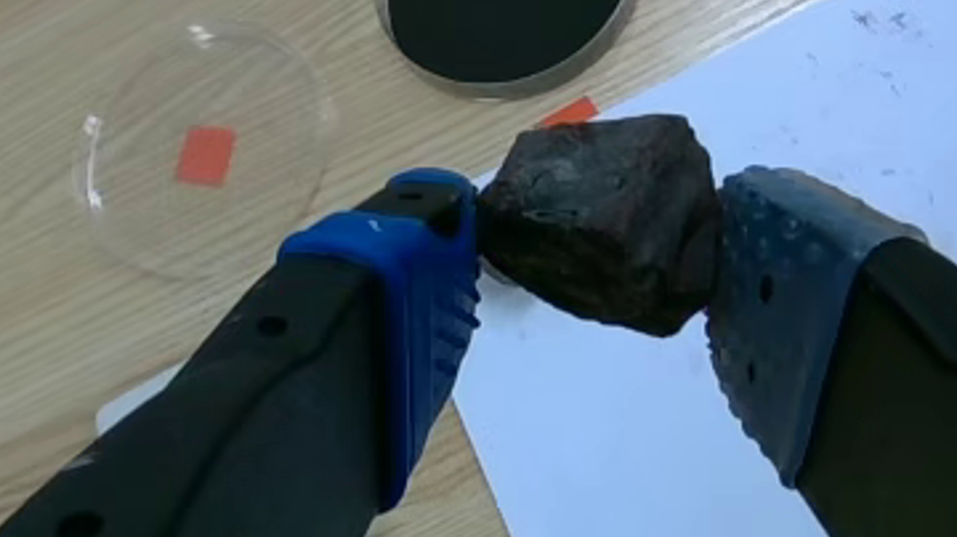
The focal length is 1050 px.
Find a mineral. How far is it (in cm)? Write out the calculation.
Position in the image: (604, 219)
Endpoints: (479, 225), (719, 225)
Span in pixels = 719 - 479 = 240 px
Real span ≈ 3.3 cm
Depth = focal length · real span / span in pixels = 1050 · 3.3 / 240 = 14.4 cm
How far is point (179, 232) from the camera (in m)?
0.353
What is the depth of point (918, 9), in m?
0.317
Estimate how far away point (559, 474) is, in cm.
29.6
